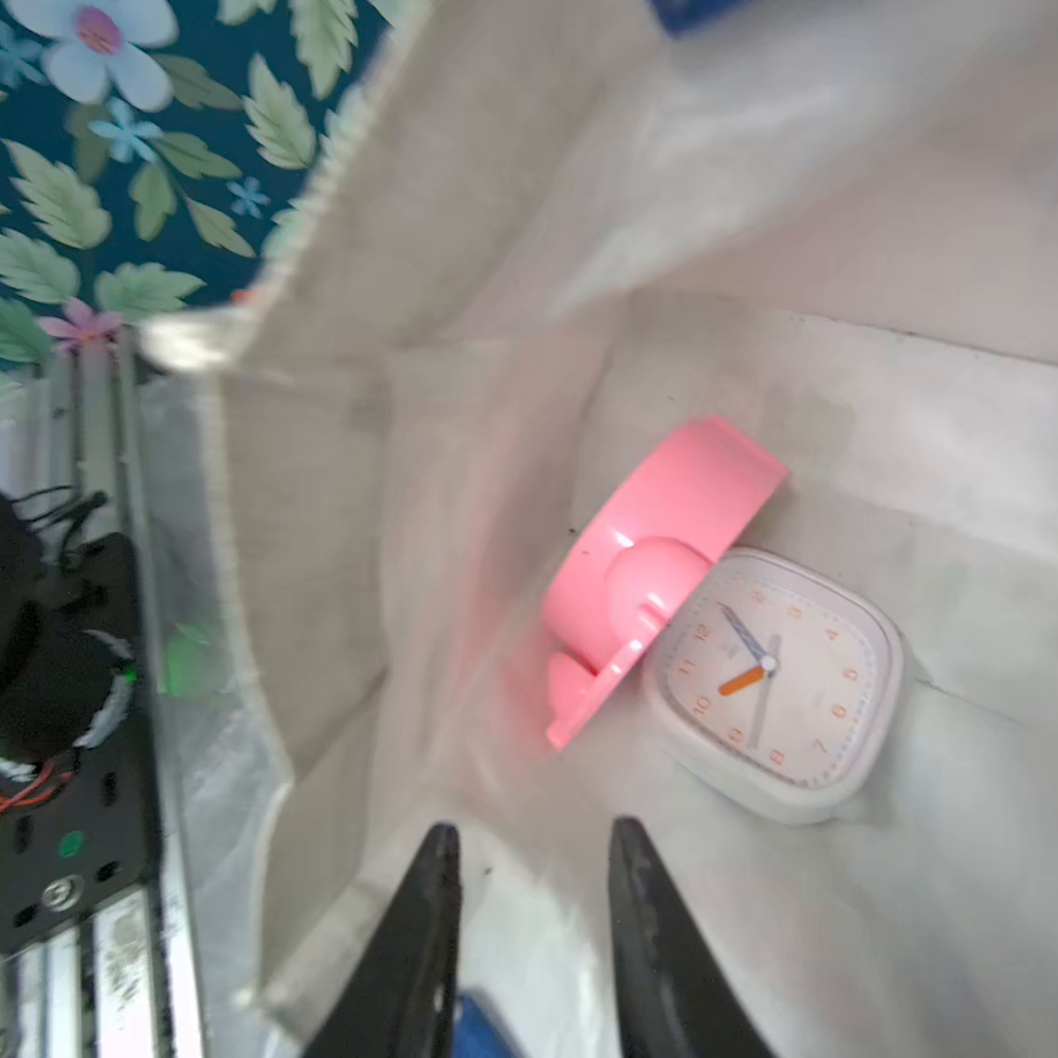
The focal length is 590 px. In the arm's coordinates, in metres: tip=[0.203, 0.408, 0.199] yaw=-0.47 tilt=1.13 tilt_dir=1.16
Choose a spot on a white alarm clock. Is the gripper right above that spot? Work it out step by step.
White alarm clock: pixel (776, 659)
Going straight down, the gripper lands at: (572, 948)
Offset right in the picture ≈ 0.092 m
Offset up in the picture ≈ 0.089 m
Picture right, in the arm's axes = (cos(yaw), sin(yaw)) = (cos(-0.47), sin(-0.47)) = (0.892, -0.453)
Picture up, in the arm's axes = (-sin(yaw), cos(yaw)) = (0.453, 0.892)
Move = offset right × picture right + offset up × picture up = 0.092 × (0.892, -0.453) + 0.089 × (0.453, 0.892) = (0.122, 0.038) m
New position = tip + move = (0.203, 0.408) + (0.122, 0.038) = (0.325, 0.446) m
Distance to move = √(0.122² + 0.038²) = 0.128 m
Lined up (within 0.02 m)? 0.128 ≥ 0.02, so no
